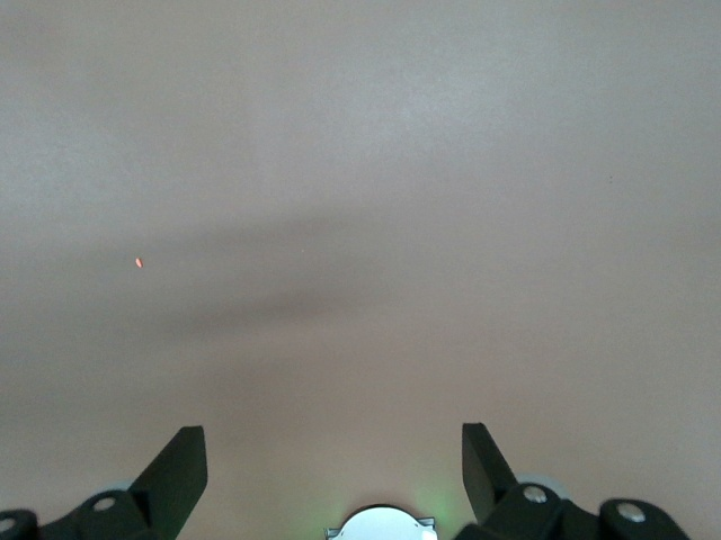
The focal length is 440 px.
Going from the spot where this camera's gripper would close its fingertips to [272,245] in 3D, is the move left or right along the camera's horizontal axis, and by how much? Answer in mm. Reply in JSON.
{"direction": "left", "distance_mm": 118}

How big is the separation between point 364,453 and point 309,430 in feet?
0.326

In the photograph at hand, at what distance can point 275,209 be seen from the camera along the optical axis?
1.978 feet

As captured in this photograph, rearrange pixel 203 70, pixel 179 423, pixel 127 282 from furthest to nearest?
1. pixel 179 423
2. pixel 127 282
3. pixel 203 70

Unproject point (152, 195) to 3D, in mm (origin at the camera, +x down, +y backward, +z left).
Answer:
(-106, -597, 290)

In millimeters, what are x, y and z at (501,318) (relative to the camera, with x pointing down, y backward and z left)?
(70, -648, -206)

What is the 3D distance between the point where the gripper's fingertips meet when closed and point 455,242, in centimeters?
48.5

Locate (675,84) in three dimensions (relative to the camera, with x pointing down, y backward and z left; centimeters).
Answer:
(-24.3, -56.1, -40.6)

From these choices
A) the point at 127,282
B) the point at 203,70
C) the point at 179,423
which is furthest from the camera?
the point at 179,423

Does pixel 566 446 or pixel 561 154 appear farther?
pixel 566 446

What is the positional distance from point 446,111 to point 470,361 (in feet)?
1.196

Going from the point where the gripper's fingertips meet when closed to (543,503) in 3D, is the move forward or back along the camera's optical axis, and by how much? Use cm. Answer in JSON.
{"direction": "back", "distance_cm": 6.4}

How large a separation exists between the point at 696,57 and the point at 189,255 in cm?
72.2

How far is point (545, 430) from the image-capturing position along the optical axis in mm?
700

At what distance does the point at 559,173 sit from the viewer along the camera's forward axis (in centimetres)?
59.1

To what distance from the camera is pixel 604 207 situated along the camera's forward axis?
1.981ft

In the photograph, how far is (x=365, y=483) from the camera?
2.378ft

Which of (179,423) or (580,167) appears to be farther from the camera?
(179,423)

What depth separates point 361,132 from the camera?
57.6cm

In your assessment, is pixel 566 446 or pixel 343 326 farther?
pixel 566 446

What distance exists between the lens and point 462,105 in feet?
1.861

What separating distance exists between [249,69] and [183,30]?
9.2 cm

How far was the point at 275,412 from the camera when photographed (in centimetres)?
68.7

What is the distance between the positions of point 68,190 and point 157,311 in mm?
203

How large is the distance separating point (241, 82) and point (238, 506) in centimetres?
67.1

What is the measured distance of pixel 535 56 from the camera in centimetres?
55.2

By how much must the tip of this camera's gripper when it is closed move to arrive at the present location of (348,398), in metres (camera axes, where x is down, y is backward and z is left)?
(0.139, -0.518, 0.012)
